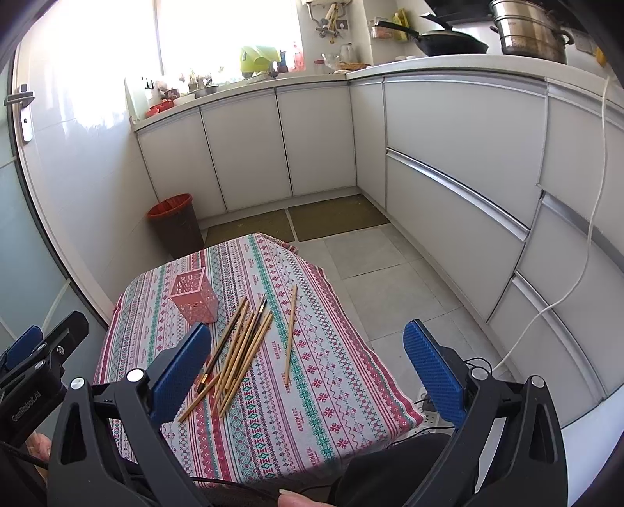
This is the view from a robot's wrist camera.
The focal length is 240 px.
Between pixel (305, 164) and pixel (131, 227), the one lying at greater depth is pixel (305, 164).
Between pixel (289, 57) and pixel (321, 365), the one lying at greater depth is pixel (289, 57).
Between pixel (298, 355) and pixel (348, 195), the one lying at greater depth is pixel (348, 195).
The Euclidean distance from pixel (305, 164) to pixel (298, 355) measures 1.14 m.
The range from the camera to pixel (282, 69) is 1.34 m.
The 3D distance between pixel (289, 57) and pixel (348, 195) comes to 1.15 m.
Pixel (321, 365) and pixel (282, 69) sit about 1.82 m from each other.
